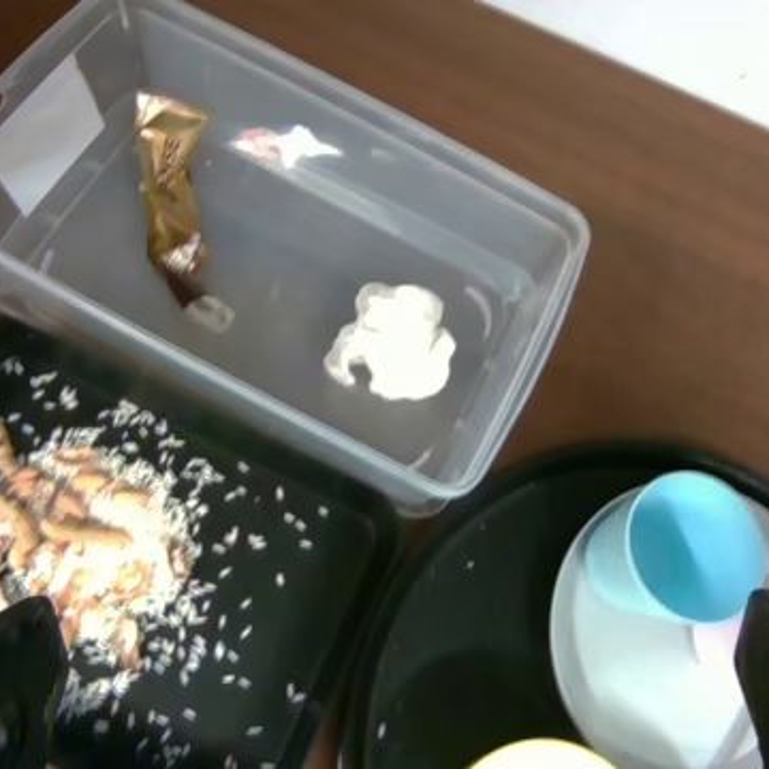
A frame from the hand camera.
Q1. For the quickest grab of the cup at <673, 556>, should the gripper parked at the left or right edge of the picture be used?
[A] left
[B] right
A1. [B] right

Q2. Could the gripper sweep through the whole left half of the photo and hit the cup at <673, 556>?
[A] no
[B] yes
A2. [A] no

